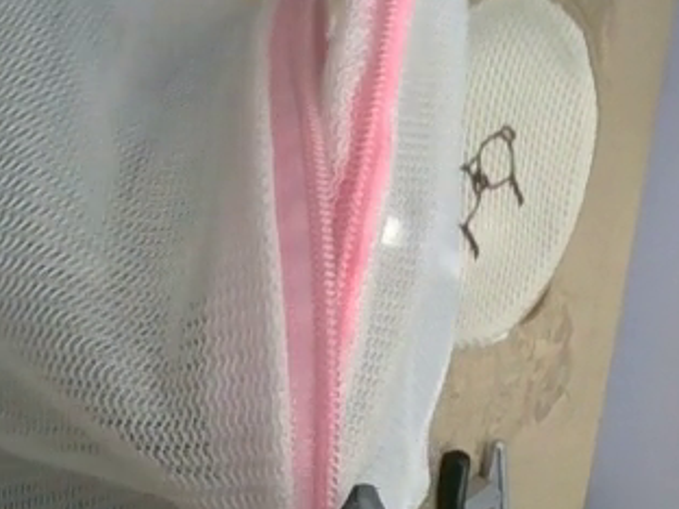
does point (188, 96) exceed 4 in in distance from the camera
Yes.
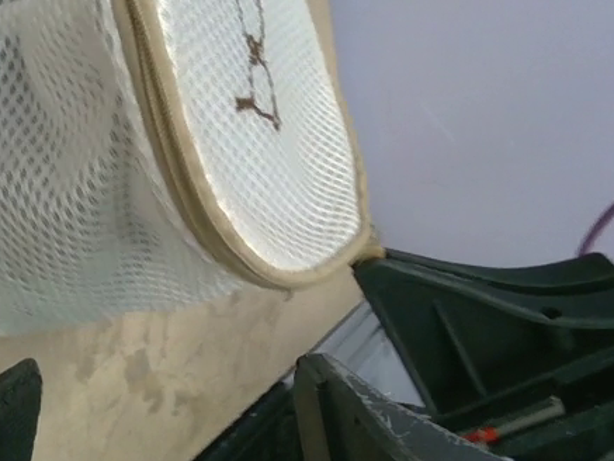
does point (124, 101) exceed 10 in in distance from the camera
No.
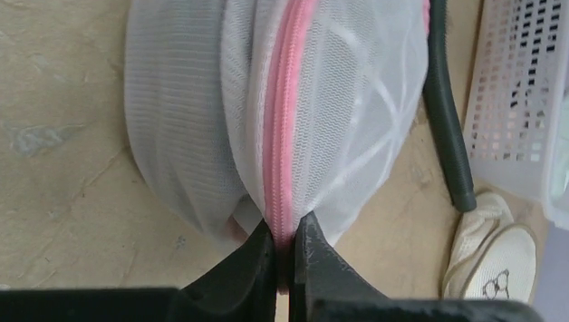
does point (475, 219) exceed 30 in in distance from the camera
No.
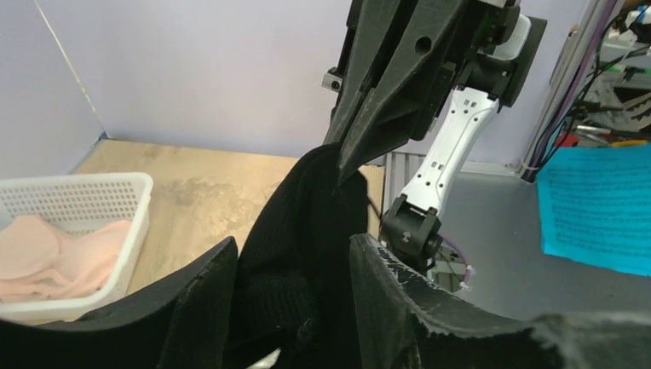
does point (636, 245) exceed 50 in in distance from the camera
No.
